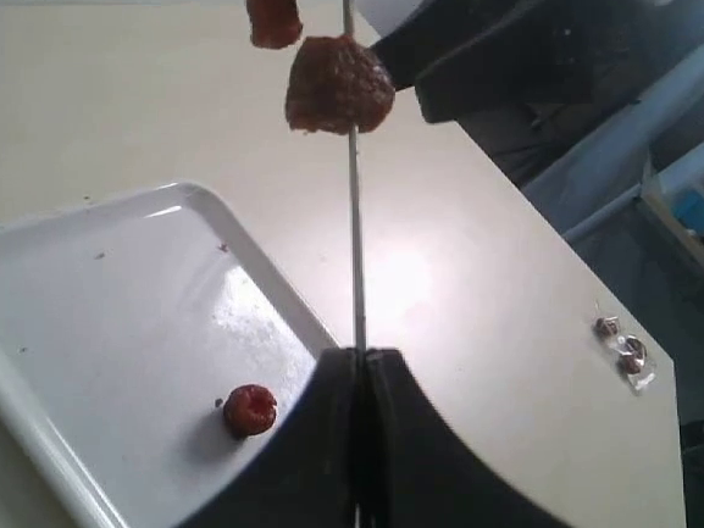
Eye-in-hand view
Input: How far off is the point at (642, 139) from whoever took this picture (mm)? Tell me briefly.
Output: From the viewpoint of this photo, the point at (642, 139) is 1984 millimetres away.
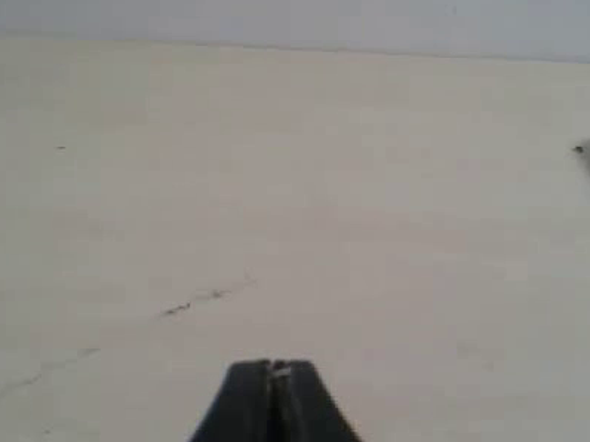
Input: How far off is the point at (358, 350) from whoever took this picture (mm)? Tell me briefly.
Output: From the viewpoint of this photo, the point at (358, 350) is 368 millimetres away.
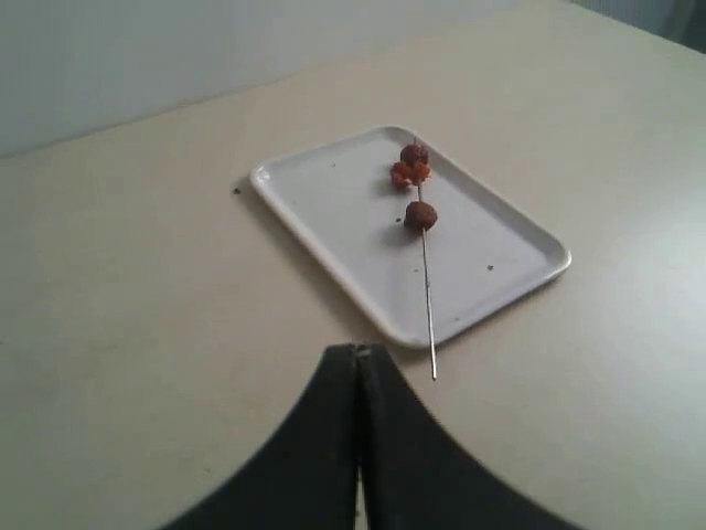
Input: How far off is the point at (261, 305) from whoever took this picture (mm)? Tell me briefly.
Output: From the viewpoint of this photo, the point at (261, 305) is 410 millimetres away.
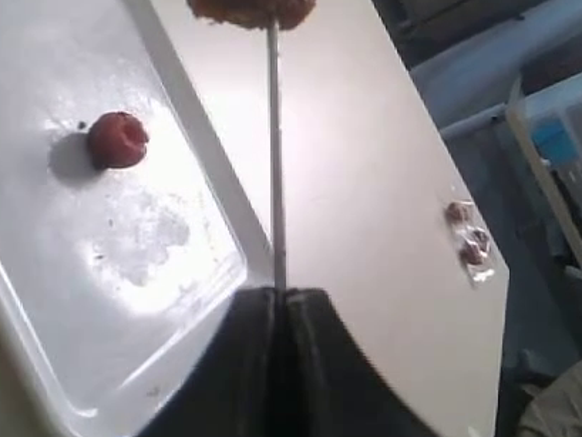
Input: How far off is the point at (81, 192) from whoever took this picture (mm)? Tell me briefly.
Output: From the viewpoint of this photo, the point at (81, 192) is 305 millimetres away.
